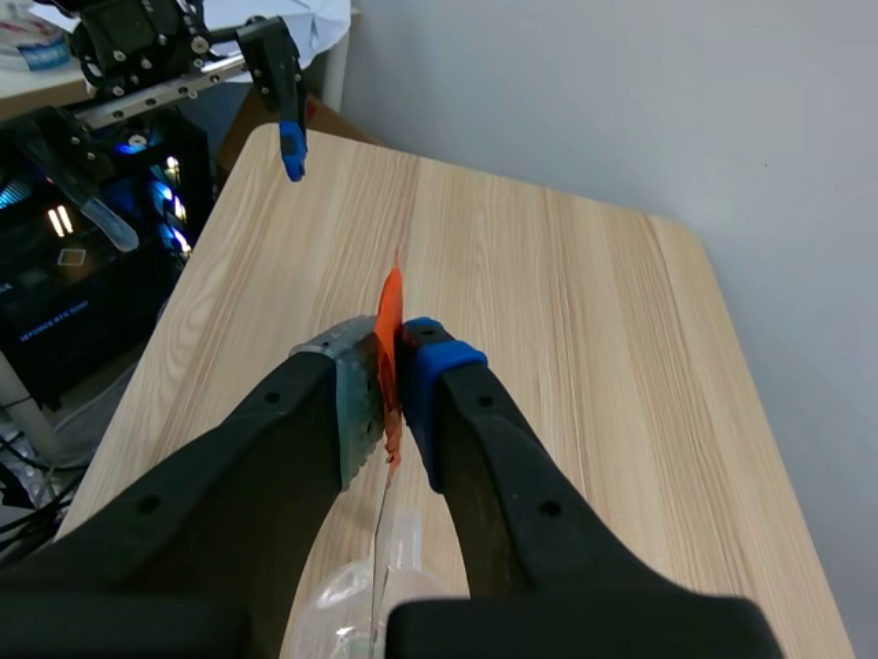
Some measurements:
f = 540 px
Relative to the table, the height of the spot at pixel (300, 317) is 0.0cm.
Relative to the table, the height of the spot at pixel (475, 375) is 32.7cm.
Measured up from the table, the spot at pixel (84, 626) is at 35.4cm.
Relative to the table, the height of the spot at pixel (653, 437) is 0.0cm.
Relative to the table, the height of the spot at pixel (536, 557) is 34.9cm.
